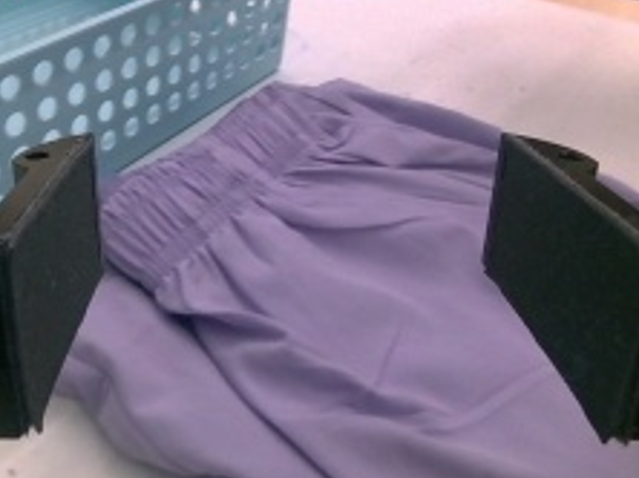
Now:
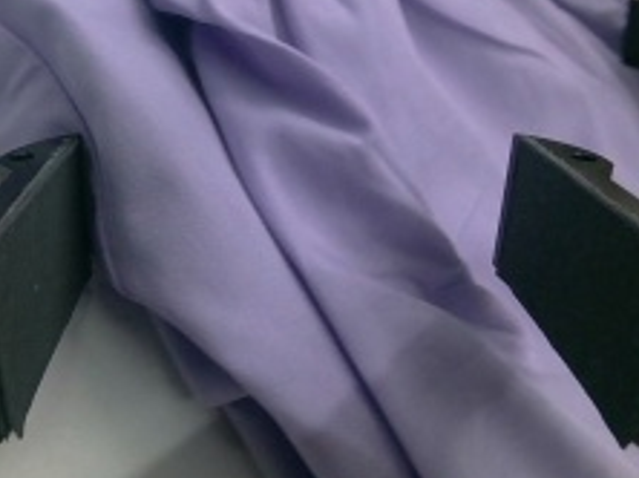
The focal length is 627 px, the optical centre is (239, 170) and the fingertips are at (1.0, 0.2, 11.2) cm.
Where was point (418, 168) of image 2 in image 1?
[342, 334]
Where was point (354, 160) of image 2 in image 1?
[284, 355]
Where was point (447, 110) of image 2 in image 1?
[356, 289]
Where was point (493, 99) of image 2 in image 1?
[393, 263]
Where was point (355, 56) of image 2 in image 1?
[281, 289]
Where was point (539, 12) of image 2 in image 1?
[416, 185]
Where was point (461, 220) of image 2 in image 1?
[382, 356]
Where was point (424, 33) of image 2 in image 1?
[332, 243]
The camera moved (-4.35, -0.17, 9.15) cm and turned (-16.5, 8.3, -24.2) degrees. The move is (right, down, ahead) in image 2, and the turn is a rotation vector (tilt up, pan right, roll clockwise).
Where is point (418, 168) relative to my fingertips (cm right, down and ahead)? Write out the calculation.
Match in image 1: (342, 334)
Lens distortion: small
Corrected for the turn = (342, 334) rotated by (16.5, -8.3, 24.2) degrees = (214, 162)
Disparity in x = 214 − 418 = -204 px
Pixels from centre = 214 − 239 = -25 px
Depth = (focal length × move right − pixels from centre × move ahead) ÷ disparity = (627 × (-4.35) − (-25) × 9.15) ÷ (-204) = (-2727.45 − (-228.75)) ÷ (-204) = -2498.7 ÷ (-204) = 12.2 cm
Right of the camera = (x − centre x) × depth ÷ focal length = (418 − 239) × 12.2 ÷ 627 = 3.5 cm
Down from the camera = (y − centre y) × depth ÷ focal length = (168 − 170) × 12.2 ÷ 627 = 0.0 cm
From the fingertips = (right, down, depth) − fingertips = (3.5, 0.0, 12.2) − (1.0, 0.2, 11.2) = (2.5, -0.2, 1.0) cm
Would the fingertips close on that exact spot? maybe
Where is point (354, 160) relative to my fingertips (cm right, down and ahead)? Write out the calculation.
Match in image 1: (284, 355)
Lens distortion: small
Corrected for the turn = (284, 355) rotated by (16.5, -8.3, 24.2) degrees = (155, 158)
Disparity in x = 155 − 354 = -199 px
Pixels from centre = 155 − 239 = -84 px
Depth = (focal length × move right − pixels from centre × move ahead) ÷ disparity = (627 × (-4.35) − (-84) × 9.15) ÷ (-199) = (-2727.45 − (-768.6)) ÷ (-199) = -1958.85 ÷ (-199) = 9.8 cm
Right of the camera = (x − centre x) × depth ÷ focal length = (354 − 239) × 9.8 ÷ 627 = 1.8 cm
Down from the camera = (y − centre y) × depth ÷ focal length = (160 − 170) × 9.8 ÷ 627 = -0.2 cm
From the fingertips = (right, down, depth) − fingertips = (1.8, -0.2, 9.8) − (1.0, 0.2, 11.2) = (0.8, -0.4, -1.4) cm
Would the fingertips close on that exact spot? yes
